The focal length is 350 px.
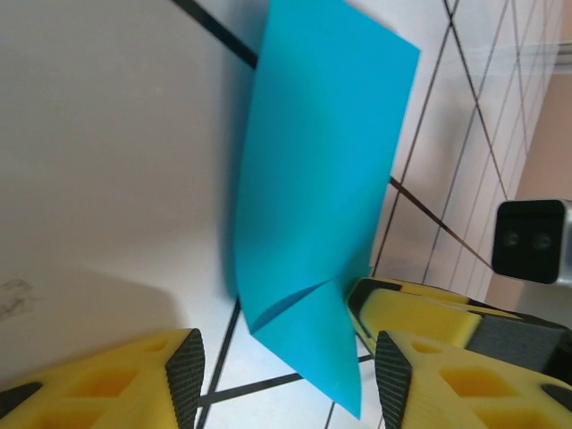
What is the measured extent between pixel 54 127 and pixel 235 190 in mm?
47

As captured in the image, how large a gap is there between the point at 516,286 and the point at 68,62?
71.4 cm

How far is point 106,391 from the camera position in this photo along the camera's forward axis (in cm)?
7.2

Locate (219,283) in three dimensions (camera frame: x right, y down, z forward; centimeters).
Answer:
(-1.9, 2.0, 10.5)

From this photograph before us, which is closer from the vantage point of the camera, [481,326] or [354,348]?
[481,326]

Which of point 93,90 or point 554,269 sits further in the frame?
point 554,269

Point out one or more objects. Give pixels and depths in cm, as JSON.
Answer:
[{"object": "paper", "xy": [313, 179], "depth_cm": 12.2}]

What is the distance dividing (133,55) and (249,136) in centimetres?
3.6

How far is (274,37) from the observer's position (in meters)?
0.096

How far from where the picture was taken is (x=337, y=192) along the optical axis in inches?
5.34

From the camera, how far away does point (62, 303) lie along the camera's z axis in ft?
0.234

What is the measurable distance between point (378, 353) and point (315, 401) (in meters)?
0.098

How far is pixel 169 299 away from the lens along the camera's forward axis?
92mm

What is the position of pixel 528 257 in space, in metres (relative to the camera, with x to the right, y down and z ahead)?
(0.124, 0.021, 0.178)

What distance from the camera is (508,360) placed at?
0.127 meters

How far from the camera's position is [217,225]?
99mm

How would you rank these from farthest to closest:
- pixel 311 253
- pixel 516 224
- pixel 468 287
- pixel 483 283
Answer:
pixel 483 283
pixel 468 287
pixel 516 224
pixel 311 253

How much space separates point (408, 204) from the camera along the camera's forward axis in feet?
0.692
